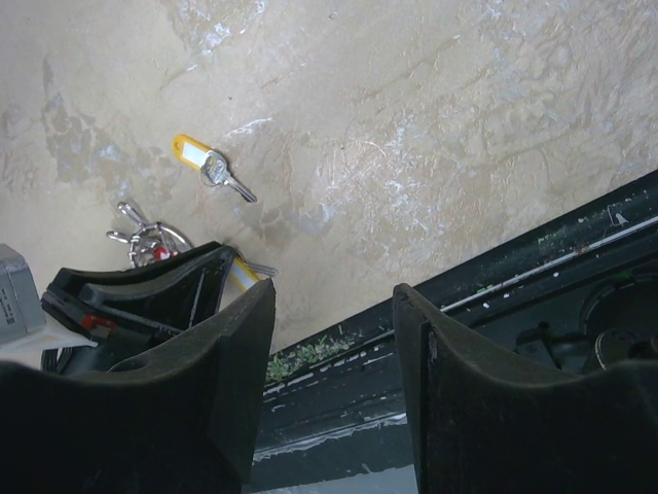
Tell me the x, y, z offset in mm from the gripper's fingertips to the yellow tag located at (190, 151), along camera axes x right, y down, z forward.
[-118, -98, 181]

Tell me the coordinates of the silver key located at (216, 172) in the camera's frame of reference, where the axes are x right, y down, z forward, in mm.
[-97, -65, 327]

